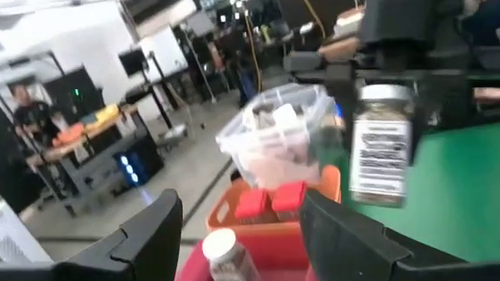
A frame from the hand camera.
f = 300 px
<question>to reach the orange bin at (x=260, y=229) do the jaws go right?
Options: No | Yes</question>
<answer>Yes</answer>
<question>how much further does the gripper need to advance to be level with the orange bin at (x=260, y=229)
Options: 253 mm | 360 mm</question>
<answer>253 mm</answer>
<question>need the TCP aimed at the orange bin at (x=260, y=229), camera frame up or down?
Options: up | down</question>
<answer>down</answer>
